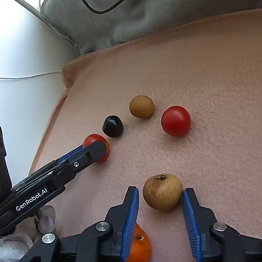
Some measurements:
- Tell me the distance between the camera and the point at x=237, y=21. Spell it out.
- Fifteen centimetres.
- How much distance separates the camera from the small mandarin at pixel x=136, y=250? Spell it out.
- Ten centimetres.
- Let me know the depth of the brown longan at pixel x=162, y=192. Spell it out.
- Eleven centimetres.
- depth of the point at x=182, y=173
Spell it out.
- Thirteen centimetres.
